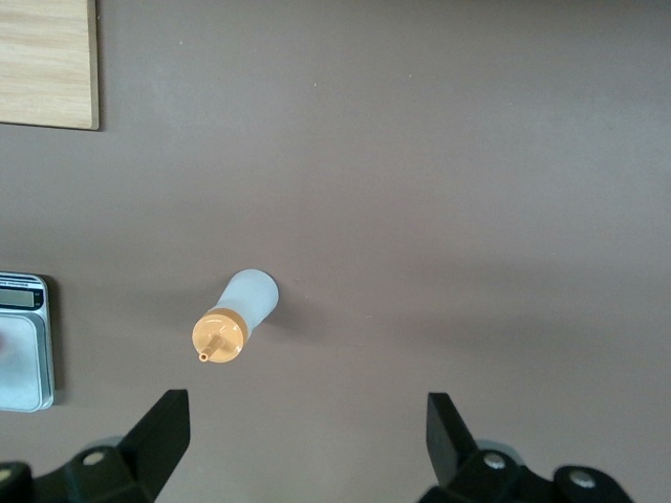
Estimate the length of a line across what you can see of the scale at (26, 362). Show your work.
Physical span ≈ 19.7 cm
Edges: (27, 275), (27, 411)
Apparent span = 411 − 275 = 136 px
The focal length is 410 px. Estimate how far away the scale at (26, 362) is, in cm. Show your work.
Distance = focal length × physical span ÷ apparent span = 410 × 19.7 ÷ 136 = 59.4 cm
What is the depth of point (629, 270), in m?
0.539
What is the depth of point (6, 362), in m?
0.559
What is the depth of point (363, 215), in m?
0.536
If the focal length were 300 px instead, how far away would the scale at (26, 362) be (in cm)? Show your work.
Distance = focal length × physical span ÷ apparent span = 300 × 19.7 ÷ 136 = 43.5 cm
